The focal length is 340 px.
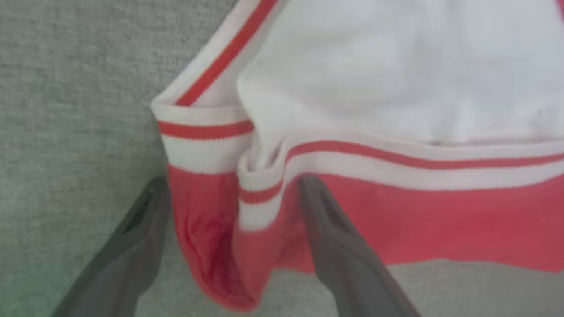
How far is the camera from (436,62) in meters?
0.11

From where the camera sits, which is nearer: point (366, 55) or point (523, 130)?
point (366, 55)

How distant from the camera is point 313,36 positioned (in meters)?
0.09

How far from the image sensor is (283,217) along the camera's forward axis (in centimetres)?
10.2

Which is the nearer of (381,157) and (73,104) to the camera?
(73,104)

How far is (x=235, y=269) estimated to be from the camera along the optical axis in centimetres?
10.2

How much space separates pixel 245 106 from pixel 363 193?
0.176 feet

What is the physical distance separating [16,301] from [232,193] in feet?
0.21

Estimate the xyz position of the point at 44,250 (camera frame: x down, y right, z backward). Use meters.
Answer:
(0.023, -0.060, -0.079)

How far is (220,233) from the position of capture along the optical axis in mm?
99

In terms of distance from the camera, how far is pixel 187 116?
0.09 metres

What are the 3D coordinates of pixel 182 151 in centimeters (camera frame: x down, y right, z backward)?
(-0.2, -2.6, -8.8)

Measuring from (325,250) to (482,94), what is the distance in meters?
0.09

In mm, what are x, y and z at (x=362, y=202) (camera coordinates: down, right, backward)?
(15, 27, -119)

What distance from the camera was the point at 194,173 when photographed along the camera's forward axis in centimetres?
9.1

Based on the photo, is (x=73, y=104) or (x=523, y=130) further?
(x=523, y=130)

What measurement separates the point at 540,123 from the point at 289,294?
120 millimetres

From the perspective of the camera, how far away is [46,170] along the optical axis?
7.6 centimetres

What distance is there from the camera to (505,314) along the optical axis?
0.627ft

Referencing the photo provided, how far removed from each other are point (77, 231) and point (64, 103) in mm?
33

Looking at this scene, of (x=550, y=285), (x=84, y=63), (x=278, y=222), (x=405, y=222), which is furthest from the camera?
(x=550, y=285)

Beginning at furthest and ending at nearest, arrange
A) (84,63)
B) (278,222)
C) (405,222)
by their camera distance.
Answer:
(405,222) > (278,222) > (84,63)

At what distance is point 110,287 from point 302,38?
0.250ft
